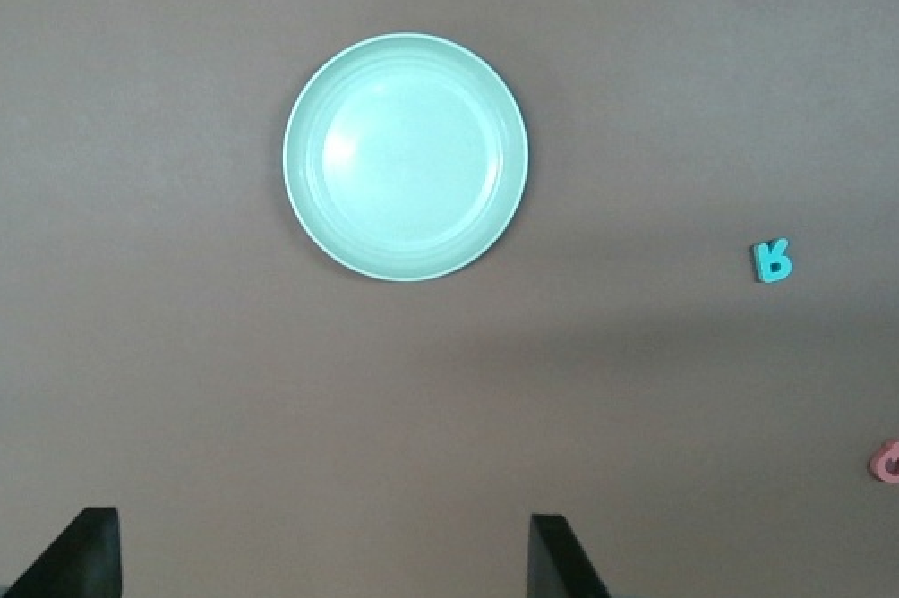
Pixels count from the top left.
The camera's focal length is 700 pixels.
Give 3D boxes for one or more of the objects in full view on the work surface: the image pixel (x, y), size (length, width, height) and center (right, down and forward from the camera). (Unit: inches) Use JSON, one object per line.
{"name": "mint green plate", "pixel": [405, 154], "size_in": [7.7, 7.6, 0.8], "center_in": [-1.5, -4.6, 22.7]}

